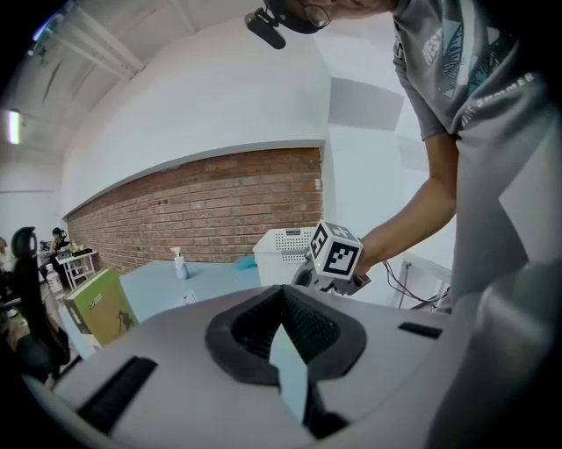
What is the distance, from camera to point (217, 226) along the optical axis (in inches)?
30.62

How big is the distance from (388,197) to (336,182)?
11.33 inches

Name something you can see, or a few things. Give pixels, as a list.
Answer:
- basket [283,251]

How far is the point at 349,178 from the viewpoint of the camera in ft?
1.775

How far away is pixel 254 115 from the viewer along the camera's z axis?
1.853ft

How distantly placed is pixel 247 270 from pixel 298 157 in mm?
701

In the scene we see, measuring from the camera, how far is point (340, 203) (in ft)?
1.826

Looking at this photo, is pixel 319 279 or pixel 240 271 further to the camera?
pixel 240 271

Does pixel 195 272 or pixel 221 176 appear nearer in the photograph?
pixel 195 272

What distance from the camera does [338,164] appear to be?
1.762ft

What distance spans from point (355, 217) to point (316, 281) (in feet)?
1.476

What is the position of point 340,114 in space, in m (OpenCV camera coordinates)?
(0.274, -0.501, 0.474)

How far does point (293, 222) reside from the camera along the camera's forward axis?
761 millimetres

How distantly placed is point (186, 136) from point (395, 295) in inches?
62.15

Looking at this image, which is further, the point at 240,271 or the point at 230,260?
the point at 230,260

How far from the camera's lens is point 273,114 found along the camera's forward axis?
562 mm

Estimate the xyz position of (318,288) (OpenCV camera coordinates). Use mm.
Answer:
(67, 114, 217)

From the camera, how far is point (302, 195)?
2.437 feet
